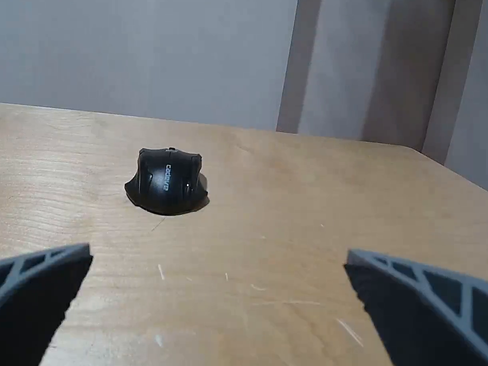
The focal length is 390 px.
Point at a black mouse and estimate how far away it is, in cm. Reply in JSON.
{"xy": [165, 185], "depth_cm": 32.8}
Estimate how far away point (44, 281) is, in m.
0.08
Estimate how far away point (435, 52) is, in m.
1.73
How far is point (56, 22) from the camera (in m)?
1.51
